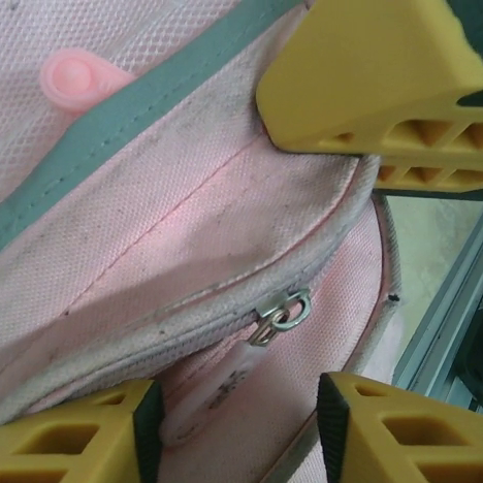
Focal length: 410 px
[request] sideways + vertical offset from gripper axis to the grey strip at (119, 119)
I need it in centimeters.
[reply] Left by 2.6 centimeters, then up by 5.9 centimeters
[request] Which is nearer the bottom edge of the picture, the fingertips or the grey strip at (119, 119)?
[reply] The fingertips
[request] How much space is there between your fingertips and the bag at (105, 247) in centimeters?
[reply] ~4.6 centimeters
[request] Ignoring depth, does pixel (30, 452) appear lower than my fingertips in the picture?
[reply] Yes
